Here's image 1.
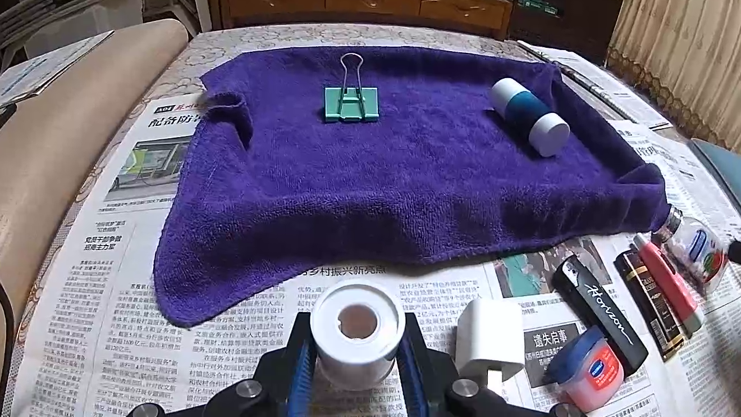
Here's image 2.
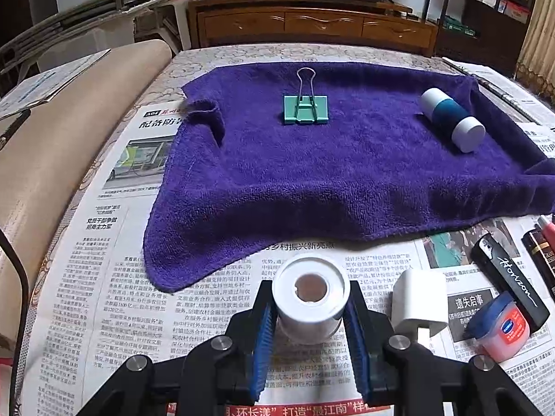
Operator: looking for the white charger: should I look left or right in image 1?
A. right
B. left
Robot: A.
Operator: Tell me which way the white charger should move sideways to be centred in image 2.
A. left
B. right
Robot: A.
